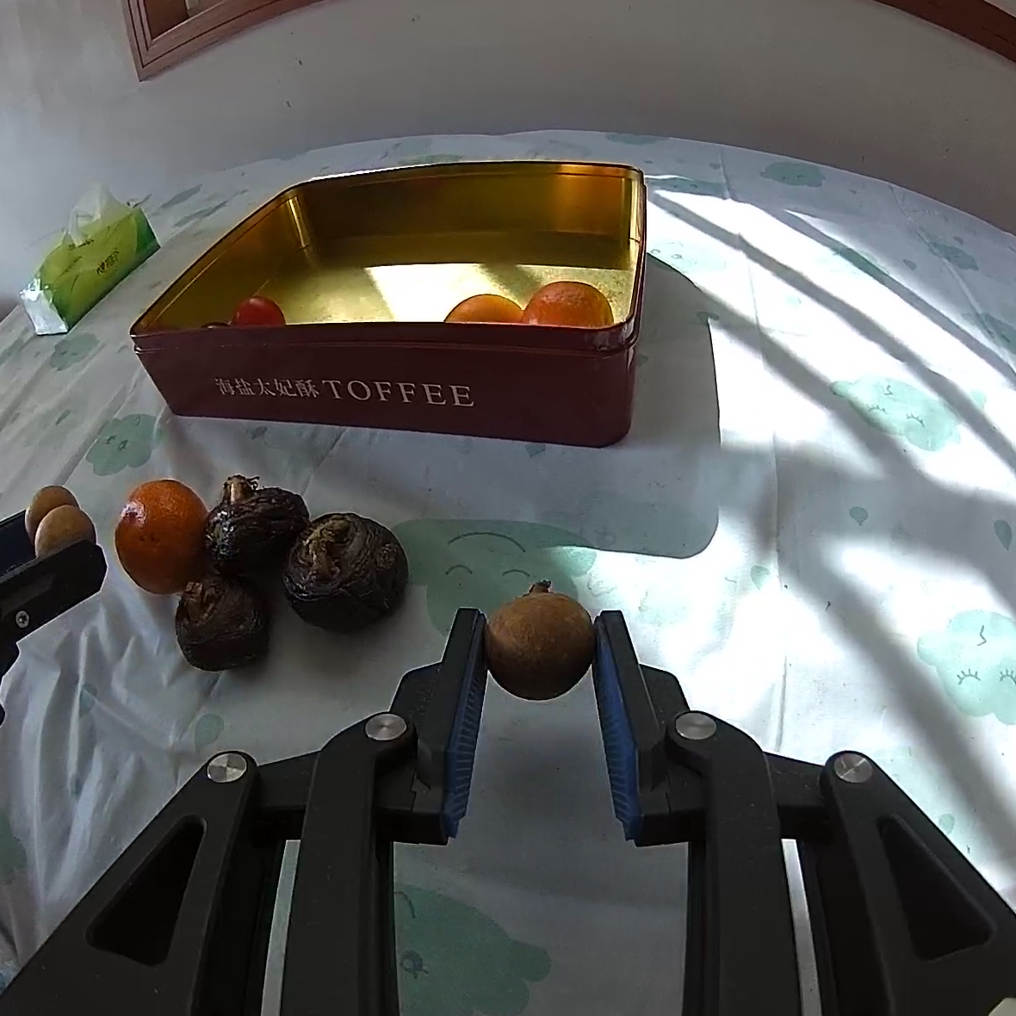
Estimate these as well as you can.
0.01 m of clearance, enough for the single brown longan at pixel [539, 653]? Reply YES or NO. NO.
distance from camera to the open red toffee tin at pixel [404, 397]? About 0.190 m.
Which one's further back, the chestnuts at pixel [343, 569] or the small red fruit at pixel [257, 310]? The small red fruit.
